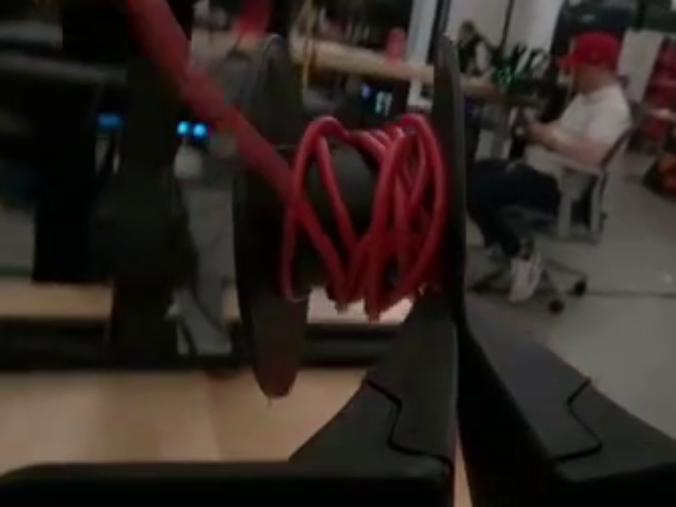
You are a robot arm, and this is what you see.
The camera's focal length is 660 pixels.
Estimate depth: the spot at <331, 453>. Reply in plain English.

5.9 cm or so.

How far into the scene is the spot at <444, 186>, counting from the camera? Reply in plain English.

Approximately 11.3 cm.

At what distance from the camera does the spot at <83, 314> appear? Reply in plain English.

The spot at <83, 314> sits about 67.2 cm away.

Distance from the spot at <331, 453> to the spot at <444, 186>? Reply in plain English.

6.4 cm or so.

